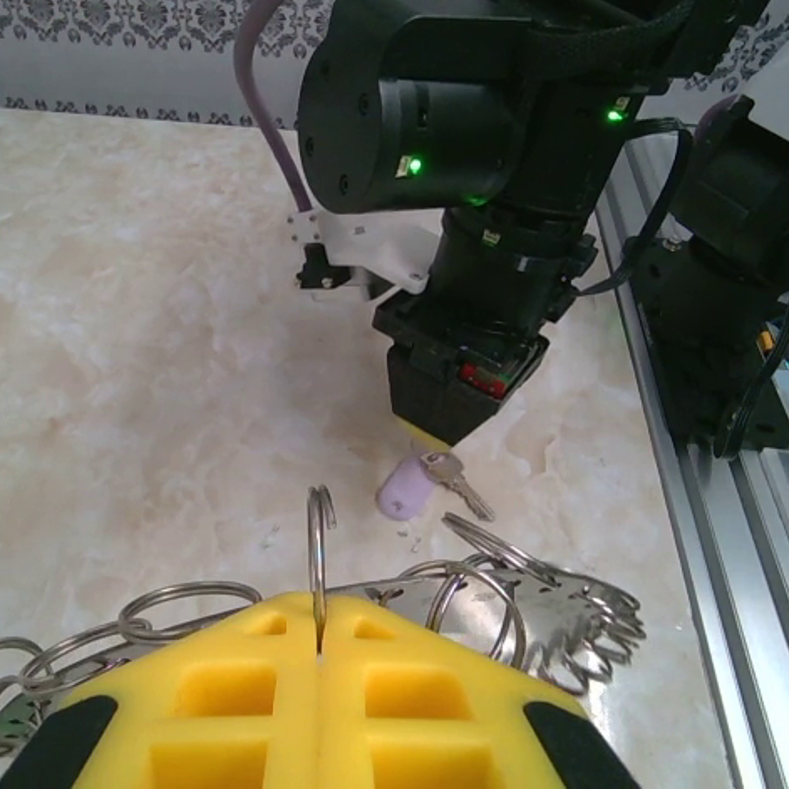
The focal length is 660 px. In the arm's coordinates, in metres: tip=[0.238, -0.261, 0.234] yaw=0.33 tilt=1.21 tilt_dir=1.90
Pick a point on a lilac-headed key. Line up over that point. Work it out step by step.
Lilac-headed key: pixel (407, 488)
Spot straight below the gripper: below the image
Gap right in the image ≈ 0.050 m
Gap up in the image ≈ 0.174 m
Image right, in the arm's axes = (cos(yaw), sin(yaw)) = (cos(0.33), sin(0.33)) = (0.946, 0.324)
Image up, in the arm's axes = (-sin(yaw), cos(yaw)) = (-0.324, 0.946)
Move = gap right × image right + gap up × image up = 0.050 × (0.946, 0.324) + 0.174 × (-0.324, 0.946) = (-0.009, 0.181) m
New position = tip + move = (0.238, -0.261) + (-0.009, 0.181) = (0.229, -0.080) m
Distance to move = √((-0.009)² + 0.181²) = 0.181 m
Lined up already (within 0.02 m)? 0.181 ≥ 0.02, so no
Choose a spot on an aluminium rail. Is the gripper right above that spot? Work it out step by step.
Aluminium rail: pixel (729, 536)
Spot straight below the gripper: below the image
Gap right in the image ≈ 0.223 m
Gap up in the image ≈ 0.148 m
Image right, in the arm's axes = (cos(yaw), sin(yaw)) = (cos(0.33), sin(0.33)) = (0.946, 0.324)
Image up, in the arm's axes = (-sin(yaw), cos(yaw)) = (-0.324, 0.946)
Move = gap right × image right + gap up × image up = 0.223 × (0.946, 0.324) + 0.148 × (-0.324, 0.946) = (0.163, 0.212) m
New position = tip + move = (0.238, -0.261) + (0.163, 0.212) = (0.401, -0.049) m
Distance to move = √(0.163² + 0.212²) = 0.267 m
Lined up (within 0.02 m)? 0.267 ≥ 0.02, so no
